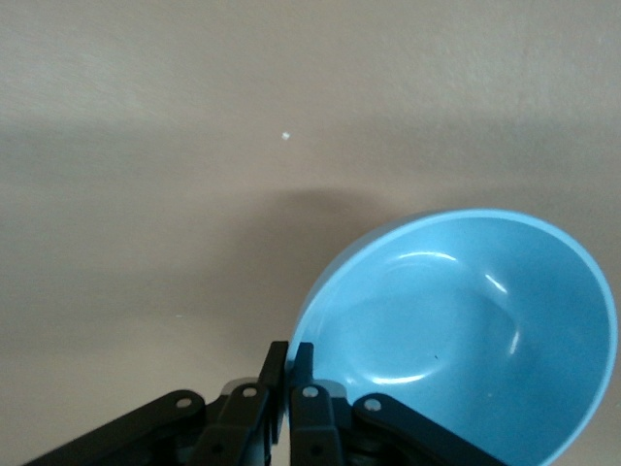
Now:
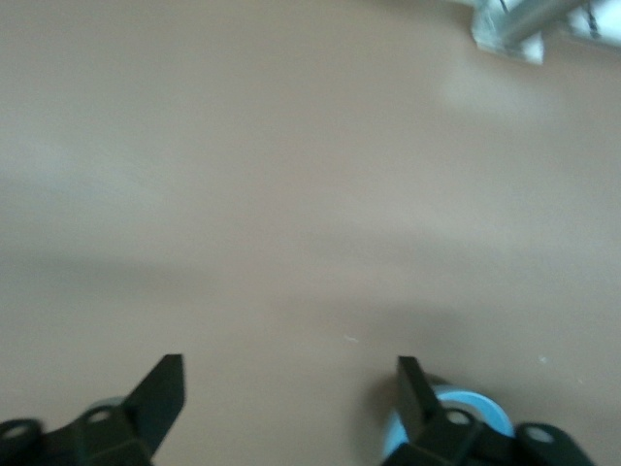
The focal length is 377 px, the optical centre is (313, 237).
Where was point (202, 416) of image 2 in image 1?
[64, 295]
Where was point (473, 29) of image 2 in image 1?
out of view
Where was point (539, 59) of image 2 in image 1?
out of view
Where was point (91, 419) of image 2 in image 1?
on the gripper
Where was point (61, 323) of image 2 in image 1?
out of view
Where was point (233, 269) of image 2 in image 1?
[20, 20]
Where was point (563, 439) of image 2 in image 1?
on the gripper
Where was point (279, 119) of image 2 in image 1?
out of view
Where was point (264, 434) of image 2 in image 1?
[172, 315]
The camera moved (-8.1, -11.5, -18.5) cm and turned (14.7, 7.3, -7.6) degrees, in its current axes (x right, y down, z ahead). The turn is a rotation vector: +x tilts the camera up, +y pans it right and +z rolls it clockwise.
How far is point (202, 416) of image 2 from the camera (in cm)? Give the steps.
Same point in image 1: (64, 295)
Lens distortion: small
Without the rotation = (64, 295) rotated by (-14.7, -7.3, 7.6) degrees = (-47, 368)
Shift in x = -47 - 202 = -249 px
Pixels from centre = -47 - 313 = -360 px
Depth = (focal length × move right - pixels from centre × move ahead) / shift = (377 × (-8.1) - (-360) × (-18.5)) / (-249) = (-3053.7 - 6660) / (-249) = -9713.7 / (-249) = 39.0 cm
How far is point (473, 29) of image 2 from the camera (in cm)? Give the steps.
Same point in image 1: out of view, so can't triangulate
Estimated depth ≈ 39.6 cm
